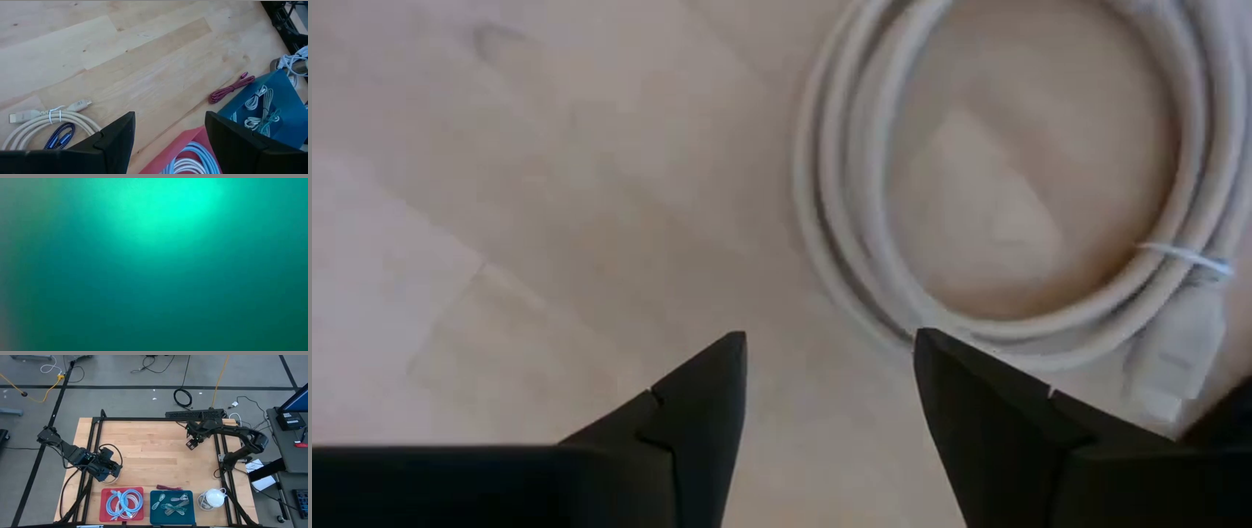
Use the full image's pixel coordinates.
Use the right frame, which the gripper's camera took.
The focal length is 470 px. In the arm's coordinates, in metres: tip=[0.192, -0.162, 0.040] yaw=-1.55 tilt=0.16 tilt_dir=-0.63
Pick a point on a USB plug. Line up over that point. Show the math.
USB plug: at (1173, 359)
Where the gripper would land: (800, 288)
Gap right in the image ≈ 0.147 m
Gap up in the image ≈ -0.032 m
Image right, in the arm's axes = (cos(yaw), sin(yaw)) = (cos(-1.55), sin(-1.55)) = (0.021, -1.000)
Image up, in the arm's axes = (-sin(yaw), cos(yaw)) = (1.000, 0.021)
Move = gap right × image right + gap up × image up = 0.147 × (0.021, -1.000) + (-0.032) × (1.000, 0.021) = (-0.029, -0.148) m
Target = tip + move = (0.192, -0.162) + (-0.029, -0.148) = (0.163, -0.310) m
Distance to move = √((-0.029)² + (-0.148)²) = 0.151 m
Lined up before moving (within 0.02 m)? 0.151 ≥ 0.02, so no
